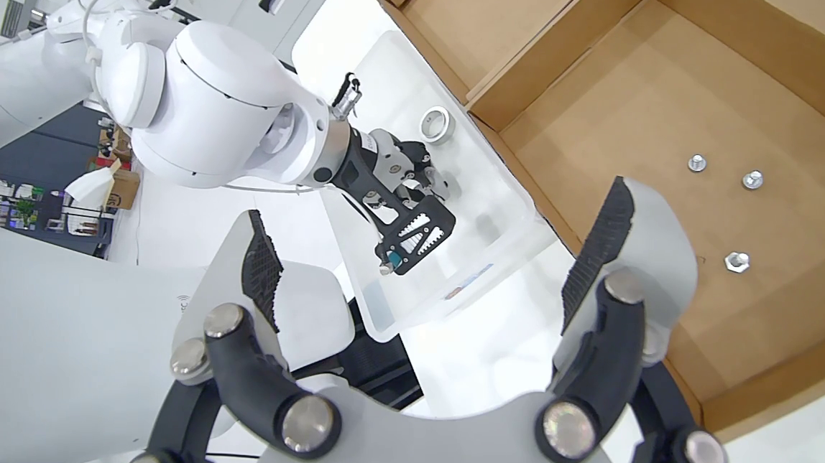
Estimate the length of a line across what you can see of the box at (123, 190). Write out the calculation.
Real size ≈ 41.1 cm
Edges: (119, 208), (128, 171)
Size in pixels = √((128 - 119)² + (208 - 171)²) = 38 px
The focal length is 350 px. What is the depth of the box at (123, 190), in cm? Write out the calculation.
Distance from the camera = focal length × real size / size in pixels = 350 × 41.1 / 38 = 378.6 cm
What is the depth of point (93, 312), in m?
0.33
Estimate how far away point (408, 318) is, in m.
0.30
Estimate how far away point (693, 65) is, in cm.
29.4
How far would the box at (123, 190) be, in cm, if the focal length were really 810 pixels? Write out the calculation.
Distance from the camera = focal length × real size / size in pixels = 810 × 41.1 / 38 = 876.1 cm
